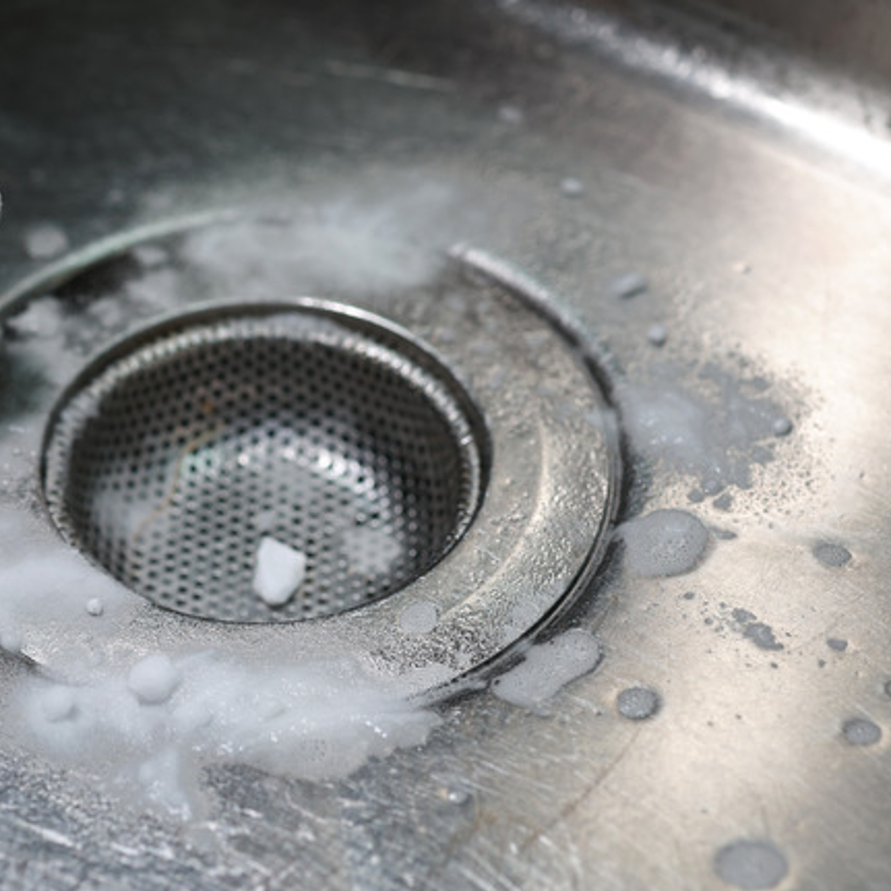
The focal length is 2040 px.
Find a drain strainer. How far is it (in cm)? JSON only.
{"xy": [306, 449], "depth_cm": 35.9}
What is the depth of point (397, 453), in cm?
34.8
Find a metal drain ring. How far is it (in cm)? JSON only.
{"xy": [517, 488], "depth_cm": 31.4}
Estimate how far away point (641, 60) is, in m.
0.388
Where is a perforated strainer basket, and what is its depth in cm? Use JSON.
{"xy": [263, 459], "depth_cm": 35.9}
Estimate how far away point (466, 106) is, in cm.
38.1
